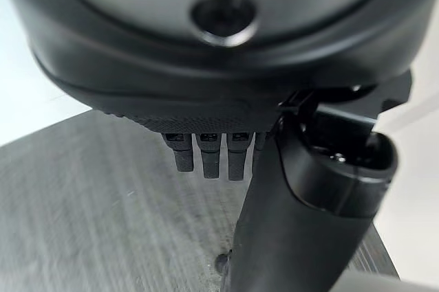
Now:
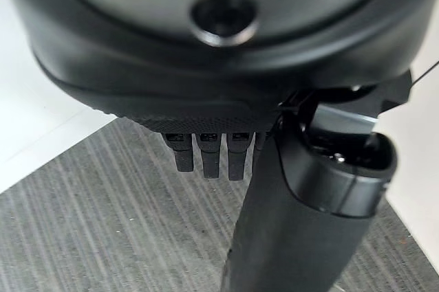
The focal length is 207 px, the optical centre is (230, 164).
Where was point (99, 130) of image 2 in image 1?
hidden
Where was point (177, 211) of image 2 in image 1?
[175, 193]
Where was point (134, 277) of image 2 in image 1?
[124, 249]
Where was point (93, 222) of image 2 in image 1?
[90, 190]
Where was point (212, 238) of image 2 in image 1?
[205, 223]
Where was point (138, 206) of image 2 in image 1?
[138, 182]
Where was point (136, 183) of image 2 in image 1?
[139, 160]
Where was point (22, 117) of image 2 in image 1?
[35, 76]
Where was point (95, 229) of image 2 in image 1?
[91, 197]
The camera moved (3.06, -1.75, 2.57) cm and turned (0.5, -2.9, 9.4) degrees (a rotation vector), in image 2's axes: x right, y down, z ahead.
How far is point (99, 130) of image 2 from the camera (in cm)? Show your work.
In image 1: hidden, so can't triangulate
Estimated depth ~ 55.8 cm
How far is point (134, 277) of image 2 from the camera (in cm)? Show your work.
In image 1: (124, 249)
Lens distortion: small
With the camera's turn undone = (124, 249) rotated by (-0.5, 2.9, -9.4) degrees = (151, 264)
Shift in x = 151 - 134 = 17 px
Pixels from centre = 151 - 230 = -79 px
Depth = (focal length * move right - pixels from centre * move ahead) / shift = (207 * 3.06 - (-79) * 2.57) / 17 = (633.42 - (-203.03)) / 17 = 836.45 / 17 = 49.2 cm
